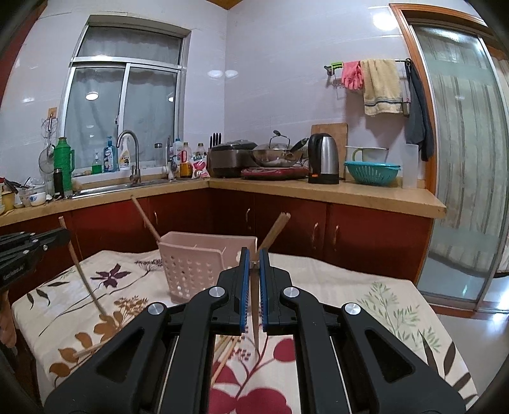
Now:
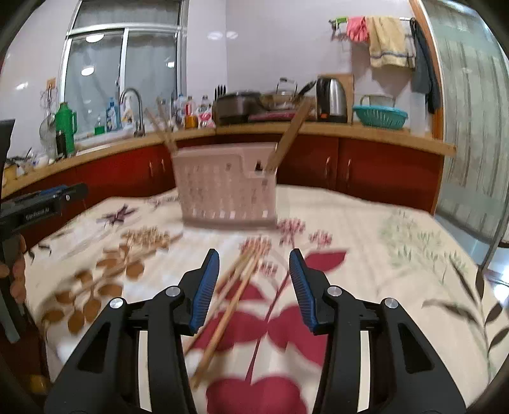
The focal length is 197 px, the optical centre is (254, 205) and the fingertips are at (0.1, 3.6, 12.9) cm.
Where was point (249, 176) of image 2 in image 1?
[229, 268]
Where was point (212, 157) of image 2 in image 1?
[194, 251]
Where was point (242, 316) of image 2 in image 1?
[217, 393]
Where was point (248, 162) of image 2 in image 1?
[228, 256]
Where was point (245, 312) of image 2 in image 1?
[219, 390]
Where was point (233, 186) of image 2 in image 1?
[214, 276]
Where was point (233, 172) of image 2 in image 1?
[213, 265]
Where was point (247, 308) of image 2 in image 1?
[221, 387]
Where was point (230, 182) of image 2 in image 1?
[211, 273]
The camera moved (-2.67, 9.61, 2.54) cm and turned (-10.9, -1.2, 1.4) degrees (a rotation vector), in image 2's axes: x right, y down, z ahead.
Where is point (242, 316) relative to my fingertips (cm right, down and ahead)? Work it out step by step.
Same point in image 1: (217, 393)
Lens distortion: too large to triangulate
Depth ≈ 18.7 cm
Right of the camera ≈ -1.3 cm
Down from the camera ≈ 12.0 cm
Offset = (right, down, depth) - fingertips = (-1.3, 12.0, 18.7) - (0.1, 3.6, 12.9) = (-1.4, 8.4, 5.8) cm
If I closed now, would that point be between the fingertips? no
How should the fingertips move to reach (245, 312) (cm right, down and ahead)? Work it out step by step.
Same point in image 1: (219, 390)
Lens distortion: too large to triangulate
Depth ≈ 19.2 cm
Right of the camera ≈ -1.0 cm
Down from the camera ≈ 11.8 cm
Offset = (right, down, depth) - fingertips = (-1.0, 11.8, 19.2) - (0.1, 3.6, 12.9) = (-1.1, 8.2, 6.3) cm
If I closed now, would that point be between the fingertips? no
